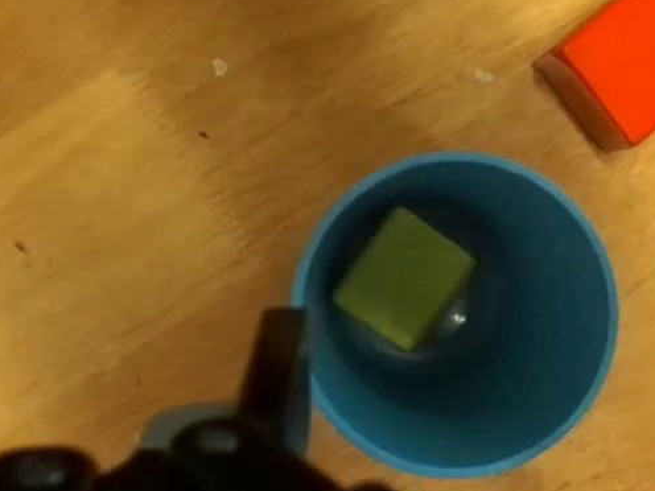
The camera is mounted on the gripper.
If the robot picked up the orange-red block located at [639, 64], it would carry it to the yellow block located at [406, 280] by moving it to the left in the frame.
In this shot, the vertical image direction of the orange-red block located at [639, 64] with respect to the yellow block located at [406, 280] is up.
